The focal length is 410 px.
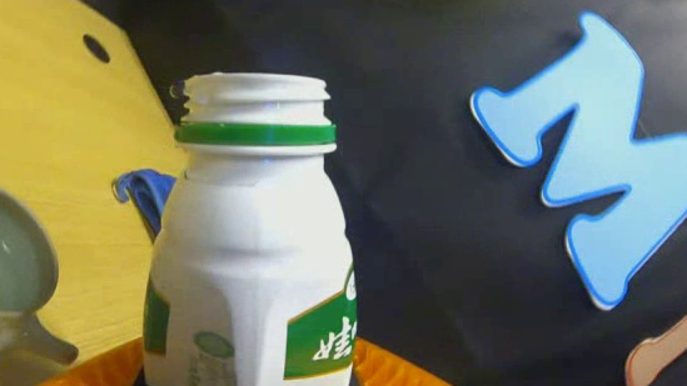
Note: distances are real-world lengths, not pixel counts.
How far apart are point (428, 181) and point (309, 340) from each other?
40.4 cm

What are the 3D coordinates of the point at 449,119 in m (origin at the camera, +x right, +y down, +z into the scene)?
(0.132, -0.098, 0.467)

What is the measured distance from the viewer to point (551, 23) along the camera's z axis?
458 millimetres

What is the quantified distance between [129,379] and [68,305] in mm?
170

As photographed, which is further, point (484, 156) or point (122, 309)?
point (484, 156)

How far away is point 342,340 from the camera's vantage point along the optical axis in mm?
88

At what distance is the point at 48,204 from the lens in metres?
0.244

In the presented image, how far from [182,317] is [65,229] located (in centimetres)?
24.5

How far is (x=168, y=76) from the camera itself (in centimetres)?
54.0

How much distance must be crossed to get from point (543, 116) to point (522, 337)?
306 millimetres

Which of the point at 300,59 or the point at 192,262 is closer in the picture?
the point at 192,262

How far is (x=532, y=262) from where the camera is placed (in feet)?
1.454

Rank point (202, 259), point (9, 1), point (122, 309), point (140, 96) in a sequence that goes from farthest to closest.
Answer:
point (140, 96)
point (9, 1)
point (122, 309)
point (202, 259)

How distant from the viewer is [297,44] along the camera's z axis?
0.502m

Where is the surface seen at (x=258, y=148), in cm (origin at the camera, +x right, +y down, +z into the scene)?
(-1.6, -1.0, 7.6)

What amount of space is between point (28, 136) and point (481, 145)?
0.478 meters

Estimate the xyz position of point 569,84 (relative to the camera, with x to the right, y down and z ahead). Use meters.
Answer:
(0.307, -0.149, 0.446)

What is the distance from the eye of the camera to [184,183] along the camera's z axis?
82mm

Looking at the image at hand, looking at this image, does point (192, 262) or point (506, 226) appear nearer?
point (192, 262)

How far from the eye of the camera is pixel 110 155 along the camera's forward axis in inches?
14.62

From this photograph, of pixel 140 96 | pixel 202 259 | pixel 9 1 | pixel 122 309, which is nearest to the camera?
pixel 202 259

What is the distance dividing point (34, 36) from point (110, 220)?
0.978 ft

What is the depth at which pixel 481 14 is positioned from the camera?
1.542ft
